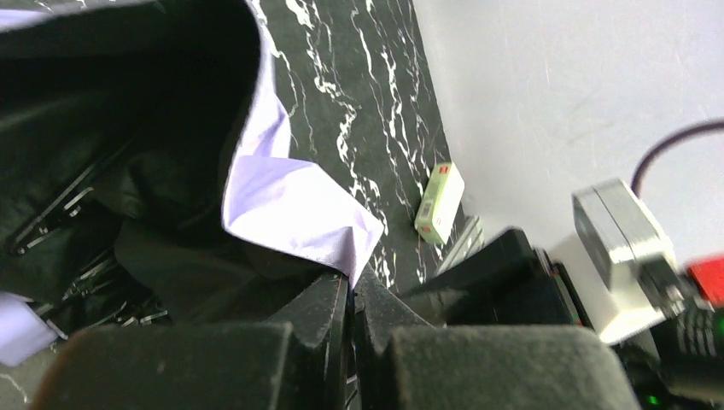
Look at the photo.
1. Pick the nearer of the spot at (623,261) and the spot at (633,95). Answer in a sentence.
From the camera's viewpoint, the closer of the spot at (623,261) and the spot at (633,95) is the spot at (623,261).
2. What's farther from the viewpoint: the spot at (706,342) or the spot at (492,128)? Answer in a sentence.
Out of the spot at (706,342) and the spot at (492,128), the one further from the camera is the spot at (492,128).
3. Which of these is closer to the viewer: the spot at (464,26) or the spot at (43,115)? Answer in a sentence.
Of the spot at (464,26) and the spot at (43,115), the lower depth value goes to the spot at (43,115).
4. Give me the range from the camera to the spot at (620,141). [centimeters] Answer in a sentence.
The range from the camera to the spot at (620,141) is 50.5 centimetres.
5. What is the distance between the spot at (623,261) and the spot at (492,128), measured point to point, in centimeters? Answer in a sentence.
The distance from the spot at (623,261) to the spot at (492,128) is 46.8 centimetres.
6. I want to know how far the spot at (43,115) is from the spot at (706,342). [centimeters] Answer in a sentence.
Measured in 3D, the distance from the spot at (43,115) to the spot at (706,342) is 34.5 centimetres.
